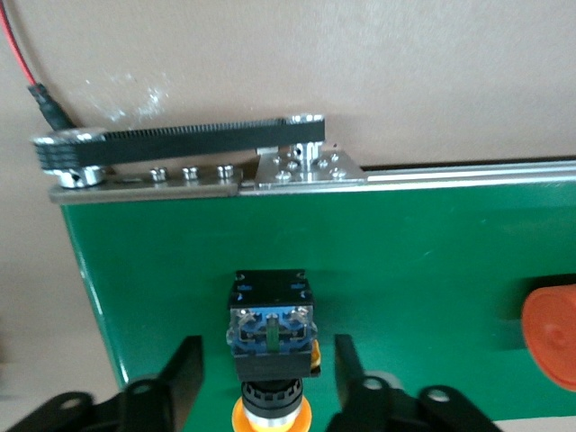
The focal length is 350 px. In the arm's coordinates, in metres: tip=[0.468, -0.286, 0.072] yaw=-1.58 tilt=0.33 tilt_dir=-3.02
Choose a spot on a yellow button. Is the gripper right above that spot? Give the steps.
Yellow button: pixel (271, 337)
Where the gripper would land: (268, 351)
Gap right in the picture: about 0.003 m
Gap up in the picture: about 0.022 m
Picture right, in the arm's axes = (cos(yaw), sin(yaw)) = (cos(-1.58), sin(-1.58)) = (-0.009, -1.000)
Picture up, in the arm's axes = (-sin(yaw), cos(yaw)) = (1.000, -0.009)
Move = gap right * picture right + gap up * picture up = 0.003 * (-0.009, -1.000) + 0.022 * (1.000, -0.009) = (0.022, -0.003) m
Target = tip + move = (0.468, -0.286) + (0.022, -0.003) = (0.490, -0.289) m
Length of the move = sqrt(0.022^2 + (-0.003)^2) = 0.022 m
Lined up (within 0.02 m)? 0.022 >= 0.02, so no
